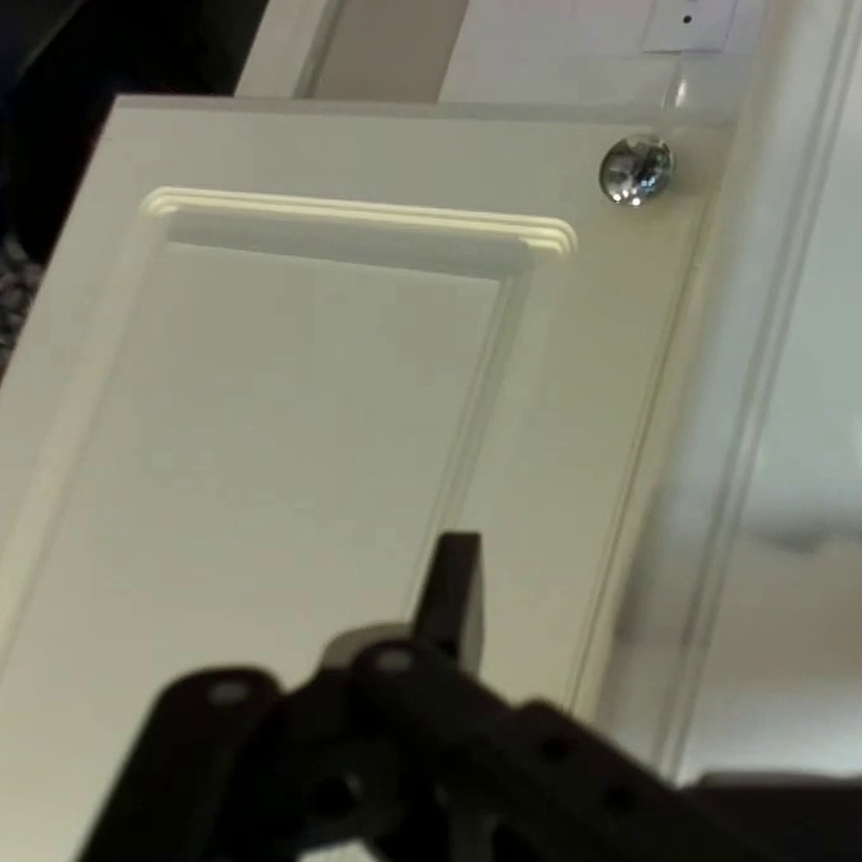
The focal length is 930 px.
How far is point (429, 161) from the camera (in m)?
0.429
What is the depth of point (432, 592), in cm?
13.3
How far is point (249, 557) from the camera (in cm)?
39.7
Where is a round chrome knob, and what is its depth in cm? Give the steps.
Position in the image: (635, 169)
Edge pixels: (608, 197), (663, 142)
Size in pixels = sqrt((663 - 608)^2 + (197 - 142)^2) = 78 px
Actual size: about 3.1 cm
Distance from the camera = focal length * actual size / size in pixels = 930 * 3.1 / 78 = 37.0 cm
